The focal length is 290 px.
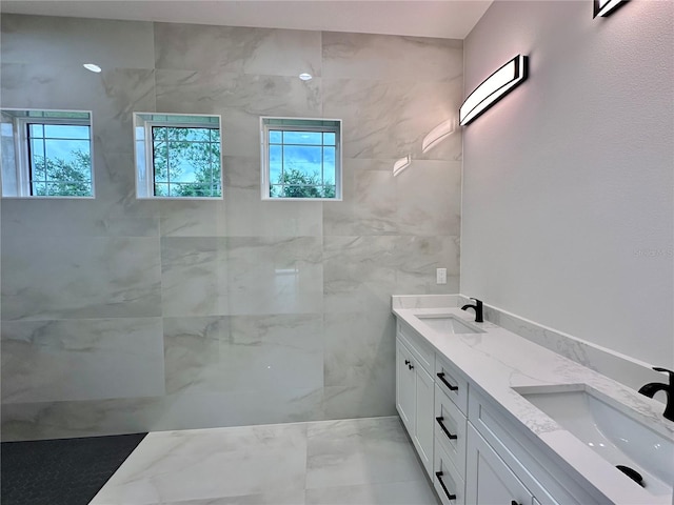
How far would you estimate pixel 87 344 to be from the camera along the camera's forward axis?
6.89 feet

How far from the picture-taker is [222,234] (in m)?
2.14

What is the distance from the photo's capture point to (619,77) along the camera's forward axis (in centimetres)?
110

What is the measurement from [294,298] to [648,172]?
1954mm

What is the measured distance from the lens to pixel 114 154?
2.05 metres

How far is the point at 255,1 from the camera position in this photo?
1854mm

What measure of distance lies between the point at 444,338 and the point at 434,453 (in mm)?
616

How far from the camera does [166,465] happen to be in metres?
1.85

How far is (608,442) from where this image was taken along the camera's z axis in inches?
37.1

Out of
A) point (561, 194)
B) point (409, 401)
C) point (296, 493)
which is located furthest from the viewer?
point (409, 401)

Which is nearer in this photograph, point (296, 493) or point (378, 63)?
point (296, 493)

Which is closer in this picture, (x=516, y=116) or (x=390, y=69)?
(x=516, y=116)

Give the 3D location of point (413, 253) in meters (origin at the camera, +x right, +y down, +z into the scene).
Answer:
(0.60, 0.00, 2.27)

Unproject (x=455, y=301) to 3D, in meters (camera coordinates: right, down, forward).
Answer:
(0.94, 0.39, 2.30)

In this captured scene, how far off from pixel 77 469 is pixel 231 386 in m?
0.98

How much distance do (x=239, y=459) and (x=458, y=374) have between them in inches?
61.8

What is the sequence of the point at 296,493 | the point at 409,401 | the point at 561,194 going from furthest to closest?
the point at 409,401, the point at 296,493, the point at 561,194

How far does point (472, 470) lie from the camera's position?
118 cm

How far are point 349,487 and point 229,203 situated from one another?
1977 millimetres

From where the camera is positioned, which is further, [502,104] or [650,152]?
[502,104]

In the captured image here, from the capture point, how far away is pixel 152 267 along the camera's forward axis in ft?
6.94

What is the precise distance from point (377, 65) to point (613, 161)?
65.7 inches

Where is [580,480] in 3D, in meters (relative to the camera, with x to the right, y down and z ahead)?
(0.56, 0.53, 0.67)
